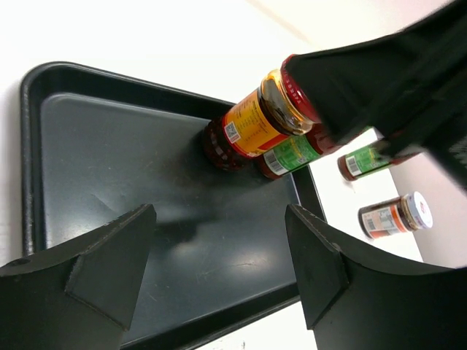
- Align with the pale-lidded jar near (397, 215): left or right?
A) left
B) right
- B)
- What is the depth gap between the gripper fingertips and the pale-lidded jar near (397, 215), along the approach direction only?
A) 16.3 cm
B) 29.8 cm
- A)
